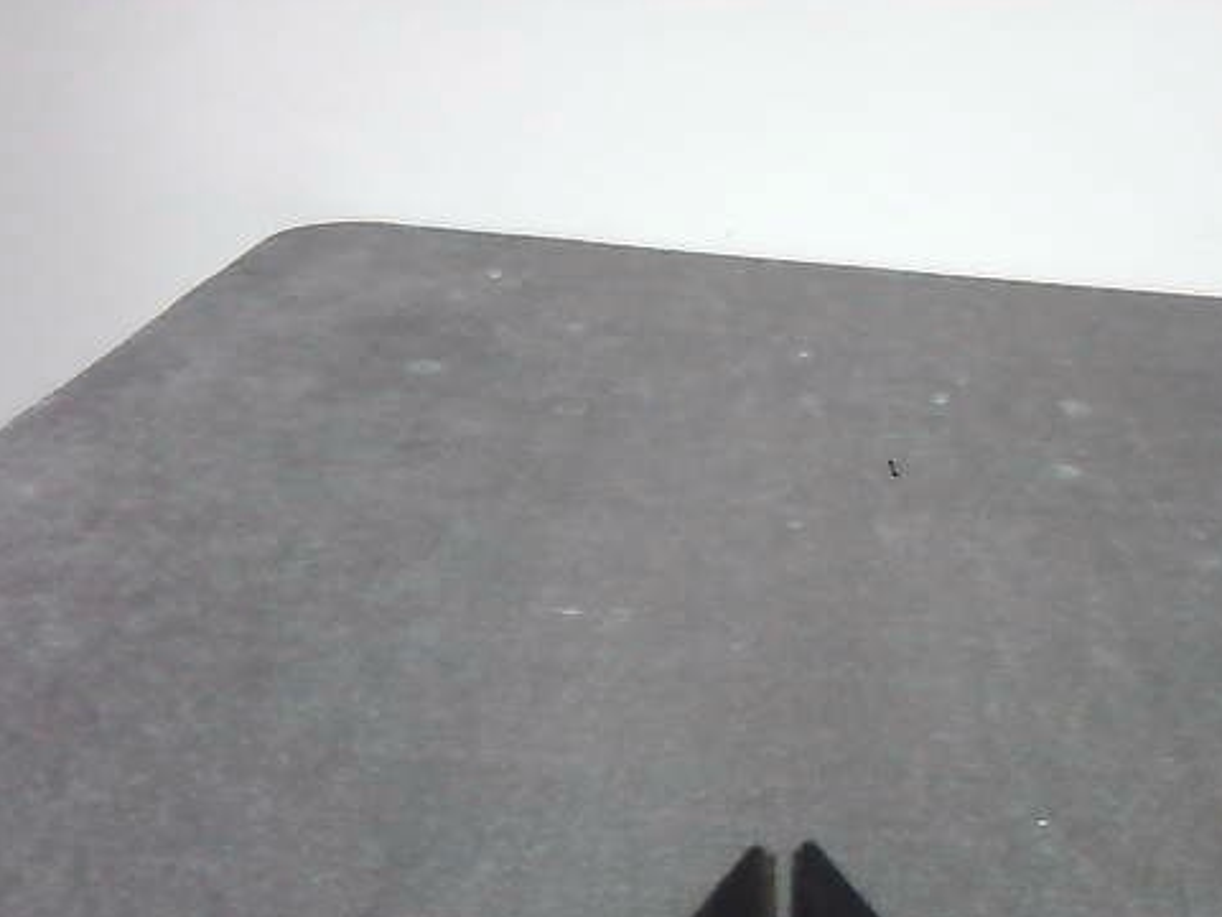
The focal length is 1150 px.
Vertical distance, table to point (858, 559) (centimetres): 0
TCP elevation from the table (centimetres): 11
